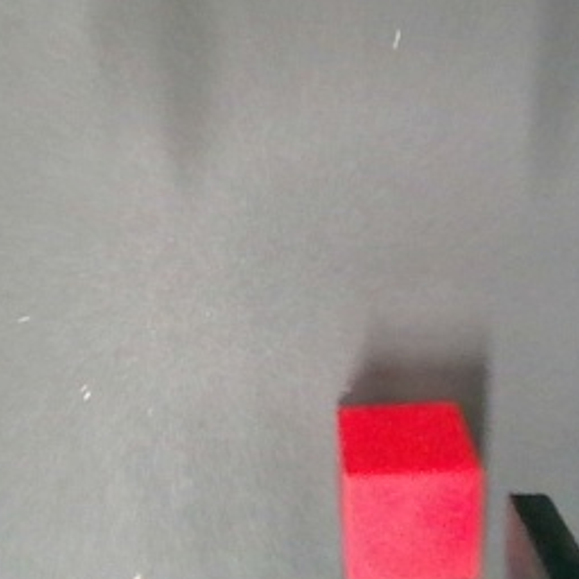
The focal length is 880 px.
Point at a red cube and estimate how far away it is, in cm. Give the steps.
Location: (405, 453)
Edges: (343, 498), (483, 493)
Apparent size = √((483 - 343)² + (498 - 493)²) = 140 px
Physical size ≈ 3.7 cm
Depth = focal length · physical size / apparent size = 880 · 3.7 / 140 = 23.3 cm
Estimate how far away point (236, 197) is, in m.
0.247
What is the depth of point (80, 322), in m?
0.258
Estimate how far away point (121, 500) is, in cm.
27.4
